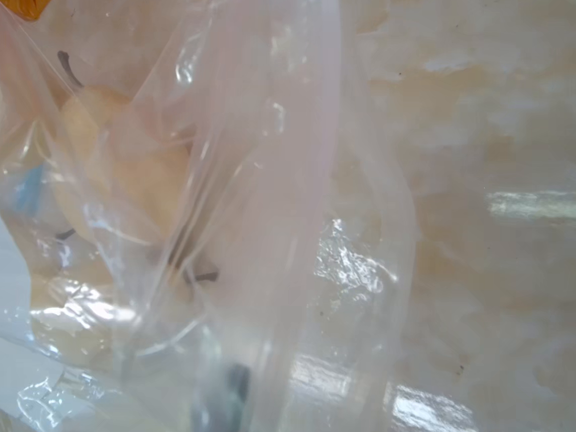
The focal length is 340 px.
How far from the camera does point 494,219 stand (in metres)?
0.153

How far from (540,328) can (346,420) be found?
0.089 meters

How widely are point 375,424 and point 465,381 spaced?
0.146 ft

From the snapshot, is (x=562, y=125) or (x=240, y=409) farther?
(x=562, y=125)

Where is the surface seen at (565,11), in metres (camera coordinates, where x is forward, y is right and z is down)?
(0.142, 0.101, -0.071)

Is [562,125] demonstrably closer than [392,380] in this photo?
Yes

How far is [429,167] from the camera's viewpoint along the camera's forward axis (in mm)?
159

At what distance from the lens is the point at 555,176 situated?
5.72 inches

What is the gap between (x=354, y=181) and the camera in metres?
0.170

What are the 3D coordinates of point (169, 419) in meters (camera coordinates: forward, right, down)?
(0.216, -0.078, 0.122)

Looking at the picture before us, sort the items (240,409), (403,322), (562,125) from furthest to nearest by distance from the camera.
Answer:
(403,322) → (562,125) → (240,409)

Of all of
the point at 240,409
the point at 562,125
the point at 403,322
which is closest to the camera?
the point at 240,409

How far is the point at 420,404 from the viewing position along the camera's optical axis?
0.166 metres

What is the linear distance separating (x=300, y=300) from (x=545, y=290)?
9.7cm

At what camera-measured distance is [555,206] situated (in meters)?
0.146

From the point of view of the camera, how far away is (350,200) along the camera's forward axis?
17.2 cm

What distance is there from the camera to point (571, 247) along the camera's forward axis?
0.476 ft

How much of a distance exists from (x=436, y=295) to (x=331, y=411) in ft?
0.245

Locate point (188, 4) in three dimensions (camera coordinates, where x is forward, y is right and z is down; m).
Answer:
(0.202, -0.064, -0.127)

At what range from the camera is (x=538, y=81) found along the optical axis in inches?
5.72

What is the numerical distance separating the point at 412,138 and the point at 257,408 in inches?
5.98
